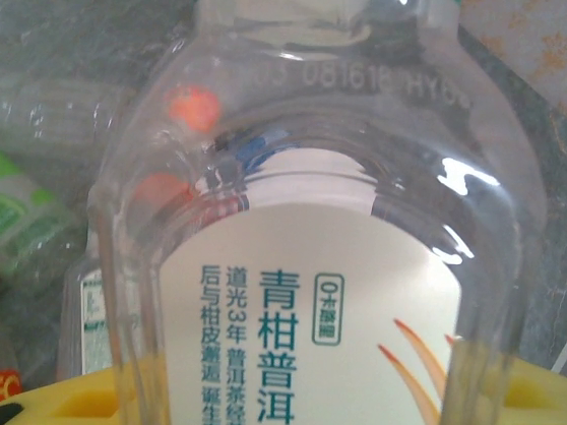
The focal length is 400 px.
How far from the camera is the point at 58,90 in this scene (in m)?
0.29

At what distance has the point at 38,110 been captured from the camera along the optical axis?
0.921 ft

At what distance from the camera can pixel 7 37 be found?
372 mm

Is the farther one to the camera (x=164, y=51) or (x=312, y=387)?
(x=164, y=51)

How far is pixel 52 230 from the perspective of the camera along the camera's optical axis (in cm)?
25.8

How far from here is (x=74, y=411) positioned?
0.07 metres

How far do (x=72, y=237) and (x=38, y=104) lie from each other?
0.321 feet

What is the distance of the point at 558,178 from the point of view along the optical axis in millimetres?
450

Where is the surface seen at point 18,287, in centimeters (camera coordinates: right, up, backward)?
(-17.2, -4.9, -26.3)

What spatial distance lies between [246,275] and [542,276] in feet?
1.44

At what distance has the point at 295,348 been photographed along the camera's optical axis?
0.119 feet

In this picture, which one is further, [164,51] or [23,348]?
[164,51]

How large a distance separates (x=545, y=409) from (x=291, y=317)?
0.163 ft

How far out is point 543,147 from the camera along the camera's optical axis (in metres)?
0.47

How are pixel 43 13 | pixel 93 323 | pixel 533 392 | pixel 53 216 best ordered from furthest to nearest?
pixel 43 13, pixel 53 216, pixel 93 323, pixel 533 392

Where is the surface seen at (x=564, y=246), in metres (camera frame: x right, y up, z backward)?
(0.295, -0.036, -0.408)

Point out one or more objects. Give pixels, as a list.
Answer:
- clear bottle (319, 269)

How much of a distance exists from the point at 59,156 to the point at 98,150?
0.096 ft
